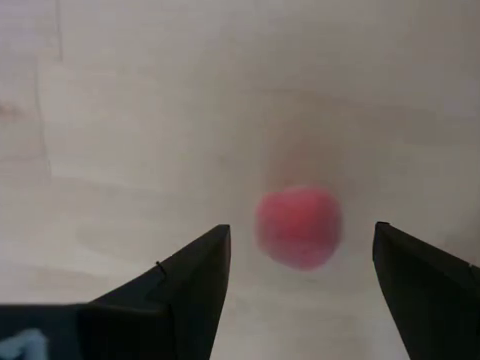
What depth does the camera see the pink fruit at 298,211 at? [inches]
about 5.5 in
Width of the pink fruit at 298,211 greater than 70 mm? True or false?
false
